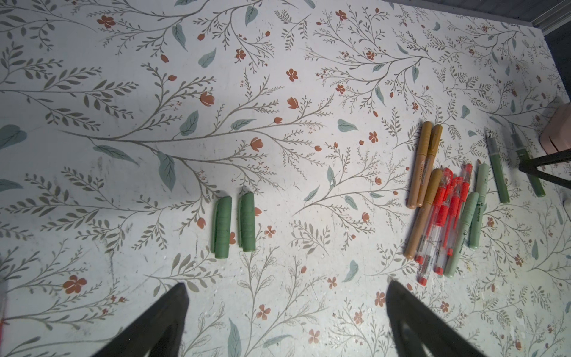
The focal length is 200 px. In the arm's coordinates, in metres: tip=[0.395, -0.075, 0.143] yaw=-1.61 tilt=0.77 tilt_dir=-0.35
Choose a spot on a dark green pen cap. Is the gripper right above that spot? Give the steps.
Dark green pen cap: pixel (246, 213)
Spot straight below the gripper: (252, 260)
Error right in the image ≈ -0.009 m
Error up in the image ≈ 0.045 m
Image right, in the arm's axes = (cos(yaw), sin(yaw)) = (cos(-1.61), sin(-1.61)) = (-0.039, -0.999)
Image up, in the arm's axes = (-sin(yaw), cos(yaw)) = (0.999, -0.039)
Move = error right × image right + error up × image up = -0.009 × (-0.039, -0.999) + 0.045 × (0.999, -0.039) = (0.045, 0.007) m
Target = tip + move = (0.395, -0.075) + (0.045, 0.007) = (0.440, -0.068) m
Length of the move = √(0.045² + 0.007²) = 0.046 m
Lined up (within 0.02 m)? 0.046 ≥ 0.02, so no
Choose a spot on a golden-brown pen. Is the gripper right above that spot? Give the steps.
Golden-brown pen: pixel (427, 127)
Spot straight below the gripper: (252, 260)
Error right in the image ≈ 0.260 m
Error up in the image ≈ 0.174 m
Image right, in the arm's axes = (cos(yaw), sin(yaw)) = (cos(-1.61), sin(-1.61)) = (-0.039, -0.999)
Image up, in the arm's axes = (-sin(yaw), cos(yaw)) = (0.999, -0.039)
Move = error right × image right + error up × image up = 0.260 × (-0.039, -0.999) + 0.174 × (0.999, -0.039) = (0.164, -0.267) m
Target = tip + move = (0.395, -0.075) + (0.164, -0.267) = (0.559, -0.342) m
Length of the move = √(0.164² + (-0.267)²) = 0.313 m
Lined up (within 0.02 m)? 0.313 ≥ 0.02, so no
